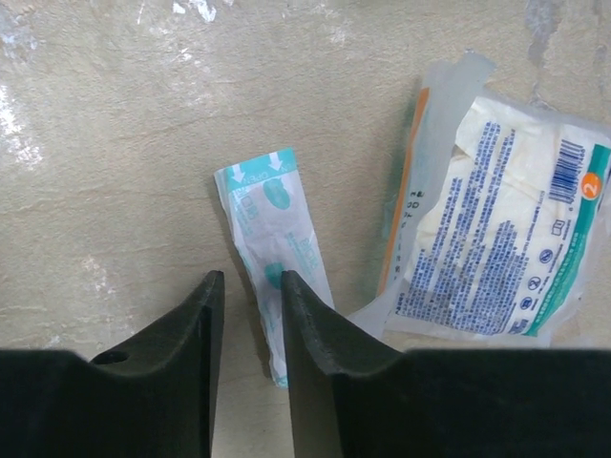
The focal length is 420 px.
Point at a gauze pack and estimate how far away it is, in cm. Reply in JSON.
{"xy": [262, 195], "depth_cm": 14.3}
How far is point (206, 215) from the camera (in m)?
0.149
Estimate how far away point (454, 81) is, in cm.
13.1
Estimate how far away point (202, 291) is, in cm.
11.9
